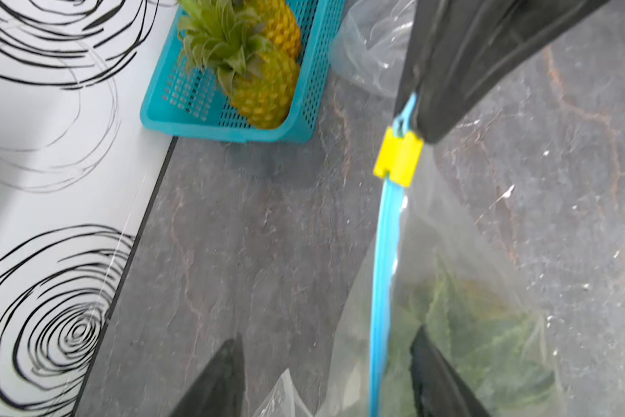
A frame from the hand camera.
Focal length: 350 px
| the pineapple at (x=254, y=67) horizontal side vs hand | left |
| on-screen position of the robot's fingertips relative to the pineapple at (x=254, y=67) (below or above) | below |
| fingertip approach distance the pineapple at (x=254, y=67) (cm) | 31.8 |
